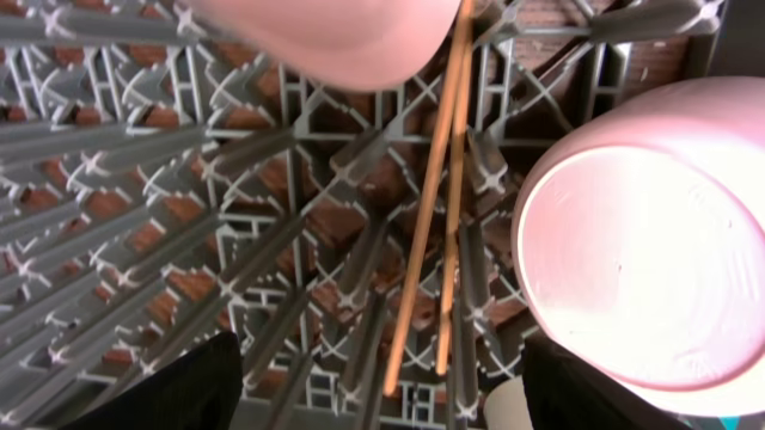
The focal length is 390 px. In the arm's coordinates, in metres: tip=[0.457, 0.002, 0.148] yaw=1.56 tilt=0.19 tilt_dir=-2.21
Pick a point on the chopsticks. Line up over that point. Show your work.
Chopsticks: pixel (426, 227)
Spot straight below the gripper: (416, 205)
Offset right in the picture ≈ 0.005 m
Offset up in the picture ≈ -0.012 m
Picture right, in the arm's axes = (cos(yaw), sin(yaw)) = (cos(1.56), sin(1.56)) = (0.011, 1.000)
Picture up, in the arm's axes = (-sin(yaw), cos(yaw)) = (-1.000, 0.011)
Move = offset right * picture right + offset up * picture up = 0.005 * (0.011, 1.000) + (-0.012) * (-1.000, 0.011) = (0.012, 0.005) m
Target = tip + move = (0.457, 0.002) + (0.012, 0.005) = (0.469, 0.007) m
Distance to move = sqrt(0.012^2 + 0.005^2) = 0.013 m
Lined up before moving (within 0.02 m)? 0.013 < 0.02, so yes
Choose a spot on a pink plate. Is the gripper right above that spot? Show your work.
Pink plate: pixel (323, 29)
Spot straight below the gripper: (416, 205)
Offset right in the picture ≈ -0.018 m
Offset up in the picture ≈ 0.074 m
Picture right, in the arm's axes = (cos(yaw), sin(yaw)) = (cos(1.56), sin(1.56)) = (0.011, 1.000)
Picture up, in the arm's axes = (-sin(yaw), cos(yaw)) = (-1.000, 0.011)
Move = offset right * picture right + offset up * picture up = -0.018 * (0.011, 1.000) + 0.074 * (-1.000, 0.011) = (-0.074, -0.017) m
Target = tip + move = (0.457, 0.002) + (-0.074, -0.017) = (0.383, -0.015) m
Distance to move = sqrt((-0.074)^2 + (-0.017)^2) = 0.076 m
Lined up (within 0.02 m)? 0.076 >= 0.02, so no
